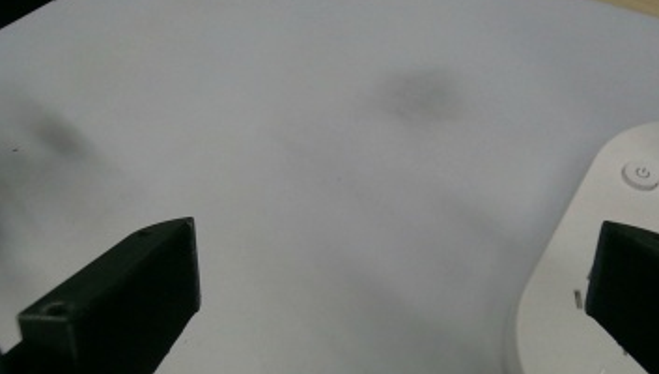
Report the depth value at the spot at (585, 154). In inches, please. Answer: Its depth is about 9.1 in.
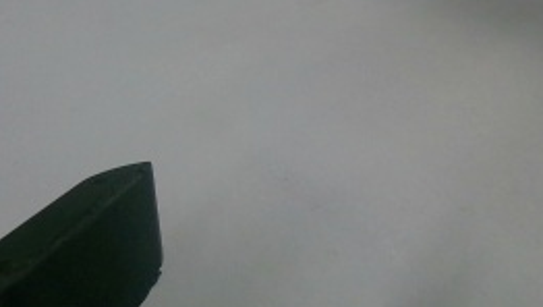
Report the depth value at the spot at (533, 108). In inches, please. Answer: Its depth is about 9.5 in.
